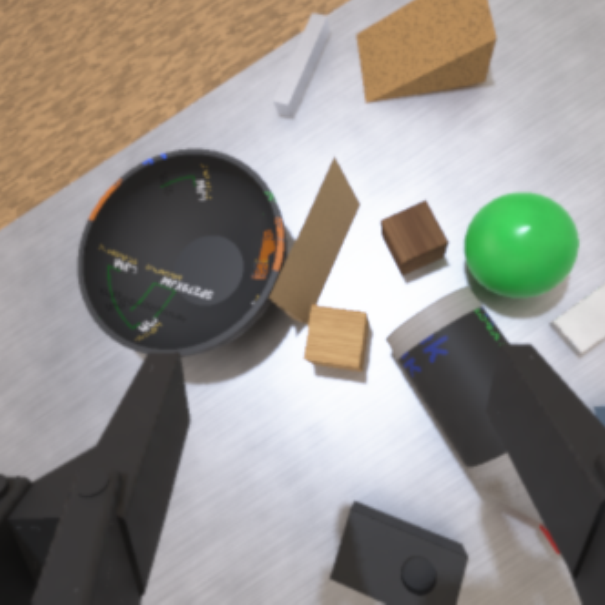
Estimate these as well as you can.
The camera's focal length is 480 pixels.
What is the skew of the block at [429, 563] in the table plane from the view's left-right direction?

approximately 19 degrees

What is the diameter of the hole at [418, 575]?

approximately 0.8 inches

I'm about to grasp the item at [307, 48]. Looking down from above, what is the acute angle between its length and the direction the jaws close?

approximately 67 degrees

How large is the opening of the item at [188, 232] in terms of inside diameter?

approximately 5.4 inches

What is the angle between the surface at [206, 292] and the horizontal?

approximately 0 degrees

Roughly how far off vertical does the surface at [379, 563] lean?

approximately 90 degrees

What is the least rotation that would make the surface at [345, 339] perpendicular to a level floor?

approximately 90 degrees

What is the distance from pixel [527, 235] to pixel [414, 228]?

approximately 2.8 inches

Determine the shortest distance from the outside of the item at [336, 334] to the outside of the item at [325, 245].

approximately 0.2 inches

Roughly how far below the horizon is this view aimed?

approximately 73 degrees

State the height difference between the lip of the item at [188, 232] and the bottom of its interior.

approximately 2.2 inches

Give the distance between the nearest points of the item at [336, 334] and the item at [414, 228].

approximately 1.5 inches

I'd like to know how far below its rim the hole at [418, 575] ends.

approximately 0.4 inches

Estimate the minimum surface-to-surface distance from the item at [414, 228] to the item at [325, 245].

approximately 0.9 inches

